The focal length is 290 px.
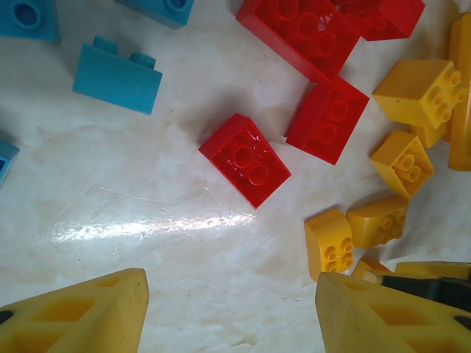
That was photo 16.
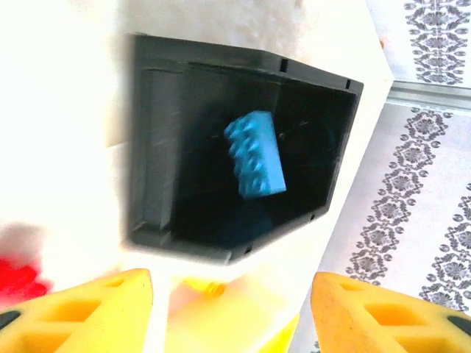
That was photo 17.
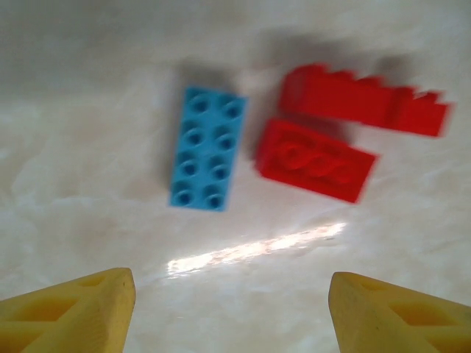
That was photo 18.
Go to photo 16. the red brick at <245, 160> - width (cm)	3.1
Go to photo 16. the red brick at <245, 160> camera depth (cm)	16.7
